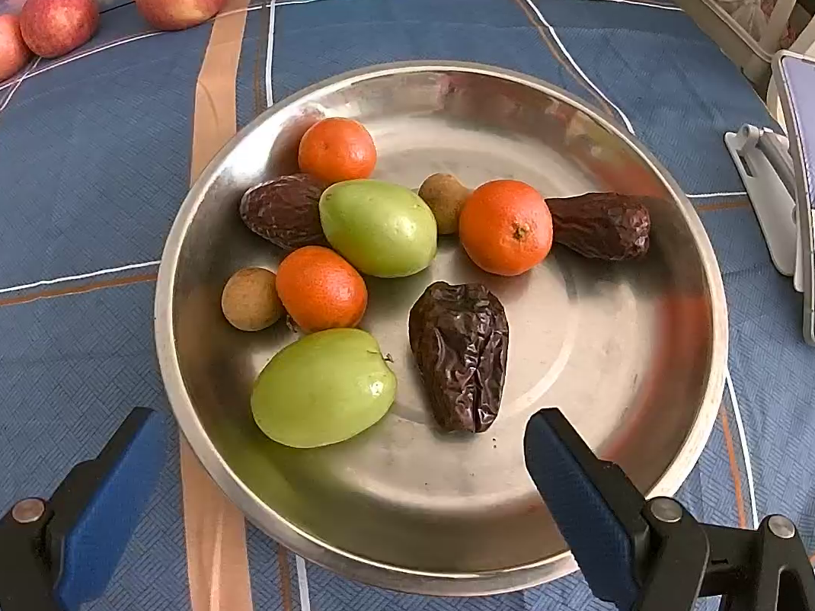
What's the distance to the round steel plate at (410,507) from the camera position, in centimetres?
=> 16
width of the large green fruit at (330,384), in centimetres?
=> 5
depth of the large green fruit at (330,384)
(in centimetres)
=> 15
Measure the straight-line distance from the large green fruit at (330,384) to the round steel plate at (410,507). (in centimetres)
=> 6
